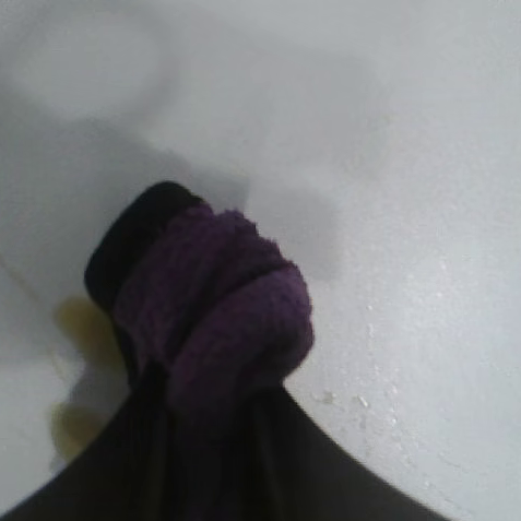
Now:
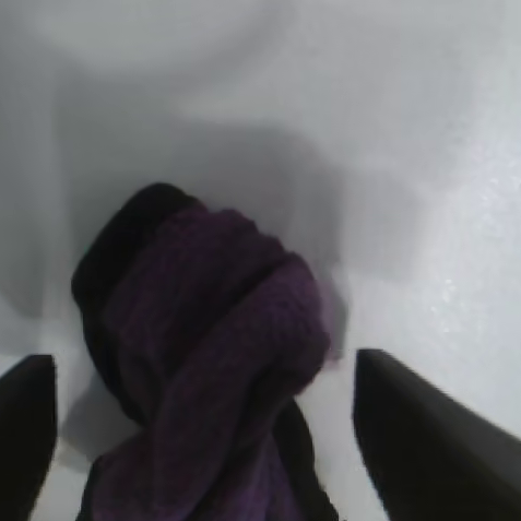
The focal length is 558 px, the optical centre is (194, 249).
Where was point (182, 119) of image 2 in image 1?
[277, 197]
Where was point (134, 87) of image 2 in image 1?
[240, 167]
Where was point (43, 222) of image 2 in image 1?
hidden
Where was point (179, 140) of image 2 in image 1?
[272, 214]
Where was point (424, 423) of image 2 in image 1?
on the gripper
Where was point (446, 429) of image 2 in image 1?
on the gripper
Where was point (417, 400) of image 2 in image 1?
on the gripper
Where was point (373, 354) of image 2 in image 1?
on the gripper
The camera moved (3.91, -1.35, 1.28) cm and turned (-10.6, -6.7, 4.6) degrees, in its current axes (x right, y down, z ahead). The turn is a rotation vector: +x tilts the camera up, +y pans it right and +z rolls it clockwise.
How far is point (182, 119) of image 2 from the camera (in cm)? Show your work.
In image 1: (277, 197)
Lens distortion: small
Corrected for the turn = (277, 197) rotated by (10.6, 6.7, -4.6) degrees = (341, 77)
Shift in x = 341 - 182 = 159 px
Pixels from centre = 341 - 194 = 147 px
Depth = (focal length * move right - pixels from centre * move ahead) / shift = (558 * 3.91 - 147 * 1.28) / 159 = (2181.78 - 188.16) / 159 = 1993.62 / 159 = 12.5 cm
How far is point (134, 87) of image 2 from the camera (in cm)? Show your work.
In image 1: (240, 167)
Lens distortion: small
Corrected for the turn = (240, 167) rotated by (10.6, 6.7, -4.6) degrees = (299, 49)
Shift in x = 299 - 134 = 165 px
Pixels from centre = 299 - 194 = 105 px
Depth = (focal length * move right - pixels from centre * move ahead) / shift = (558 * 3.91 - 105 * 1.28) / 165 = (2181.78 - 134.4) / 165 = 2047.38 / 165 = 12.4 cm
